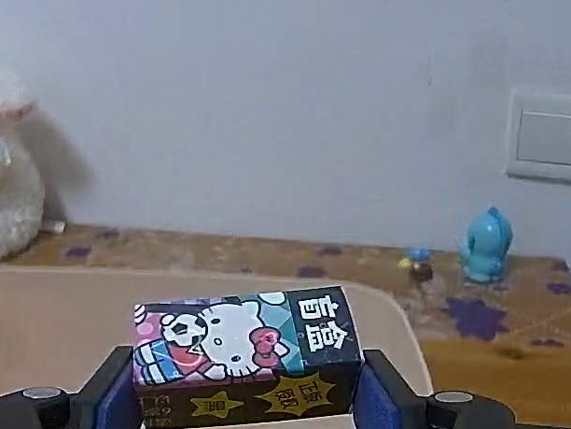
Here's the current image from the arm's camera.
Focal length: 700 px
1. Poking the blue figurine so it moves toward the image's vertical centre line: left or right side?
Right
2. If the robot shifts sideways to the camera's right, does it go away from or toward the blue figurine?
Toward
